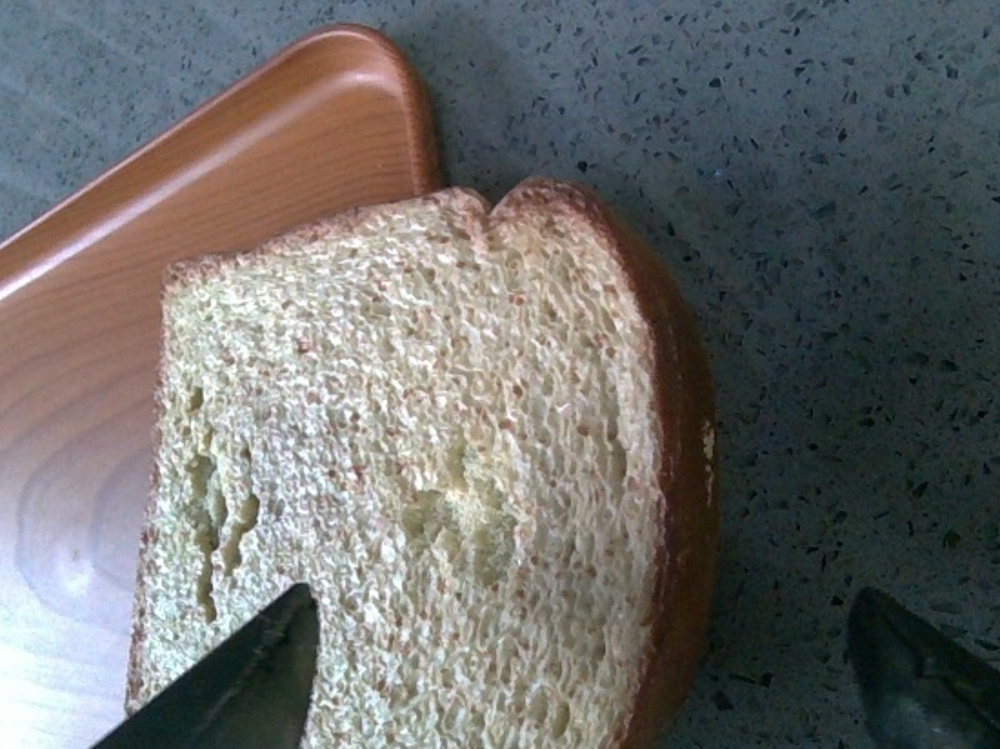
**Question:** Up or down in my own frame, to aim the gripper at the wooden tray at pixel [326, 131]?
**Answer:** up

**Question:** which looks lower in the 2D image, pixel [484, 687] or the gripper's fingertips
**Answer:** pixel [484, 687]

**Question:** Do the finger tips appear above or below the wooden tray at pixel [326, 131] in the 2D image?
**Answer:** below

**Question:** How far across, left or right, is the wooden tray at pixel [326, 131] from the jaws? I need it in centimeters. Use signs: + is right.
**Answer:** -6.1

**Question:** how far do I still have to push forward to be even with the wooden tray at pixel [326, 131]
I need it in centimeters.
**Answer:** 13.1

